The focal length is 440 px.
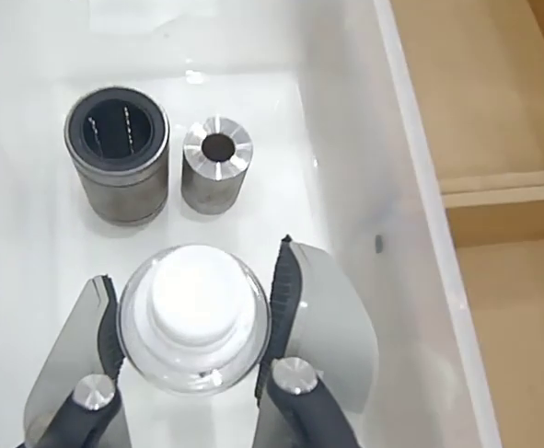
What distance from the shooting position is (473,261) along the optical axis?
0.304 metres

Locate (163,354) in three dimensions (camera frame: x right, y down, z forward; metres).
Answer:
(-0.026, 0.031, 0.100)

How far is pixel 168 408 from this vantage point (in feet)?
0.773

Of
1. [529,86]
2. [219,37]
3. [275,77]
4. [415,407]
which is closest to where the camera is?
[415,407]

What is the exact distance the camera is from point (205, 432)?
235 millimetres

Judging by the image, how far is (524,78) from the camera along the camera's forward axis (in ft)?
1.209

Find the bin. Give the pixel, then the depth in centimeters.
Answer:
(401, 87), 21.9 centimeters

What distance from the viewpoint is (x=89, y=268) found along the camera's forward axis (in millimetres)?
254

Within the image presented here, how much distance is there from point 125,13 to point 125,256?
0.142 meters

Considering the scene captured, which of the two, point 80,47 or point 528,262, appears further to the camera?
point 528,262

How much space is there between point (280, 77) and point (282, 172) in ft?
0.242

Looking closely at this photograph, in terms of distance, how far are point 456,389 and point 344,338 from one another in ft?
0.339

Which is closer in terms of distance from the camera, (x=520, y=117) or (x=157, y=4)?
(x=157, y=4)

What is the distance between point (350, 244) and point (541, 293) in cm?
14.2

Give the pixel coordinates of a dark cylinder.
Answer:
[118,158]

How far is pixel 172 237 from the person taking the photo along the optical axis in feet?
0.895

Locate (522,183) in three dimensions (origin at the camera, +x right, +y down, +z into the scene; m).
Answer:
(0.132, -0.021, 0.251)

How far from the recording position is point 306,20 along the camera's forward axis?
0.297 m

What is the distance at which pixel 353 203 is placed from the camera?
26.4cm

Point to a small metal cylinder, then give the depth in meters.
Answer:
(214, 166), 0.239 meters
